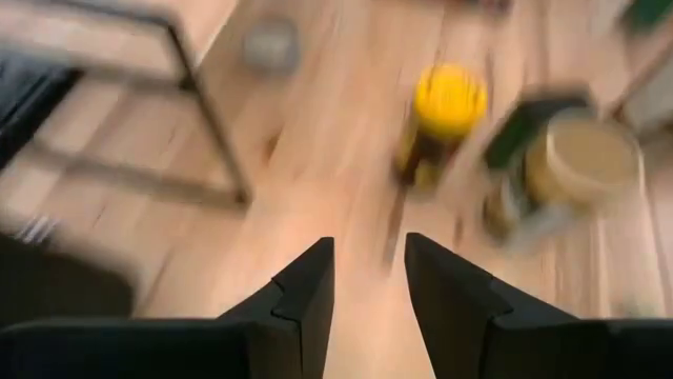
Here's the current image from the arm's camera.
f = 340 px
Input: Give me the range from the camera to the yellow-lidded jar at <447, 118>.
Output: Approximately 0.217 m.
Input: Tell me the distance from the camera to point <241, 106>.
Output: Approximately 0.345 m.
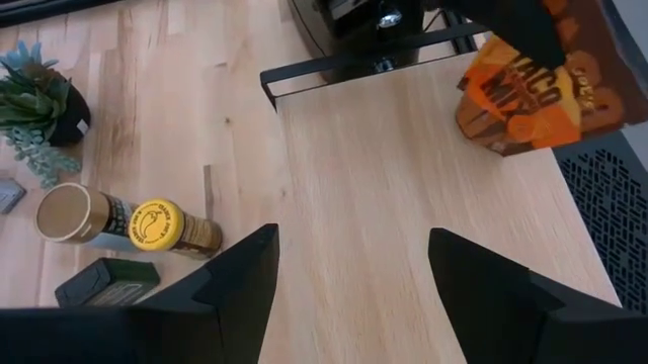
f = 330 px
Input: Give me the range from the camera to point <479, 330>.
Output: Approximately 0.079 m.
Input: Tell me the distance from the camera to the orange seasoning packet at <533, 90>.
Output: Approximately 0.172 m.
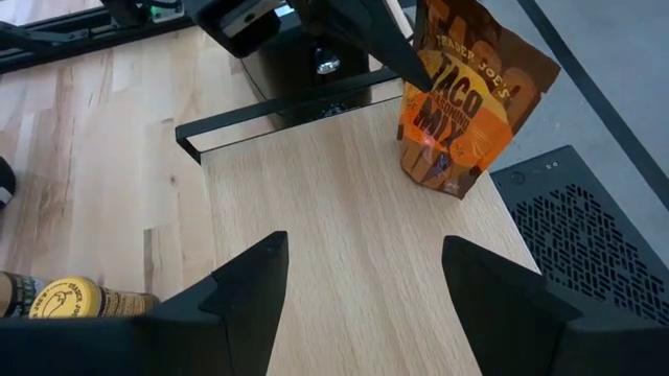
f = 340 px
Input: Give me the range from the camera to point <445, 305>.
Output: Approximately 0.203 m.
Input: Tell me the distance from the camera to point <392, 101>.
Output: Approximately 0.266 m.
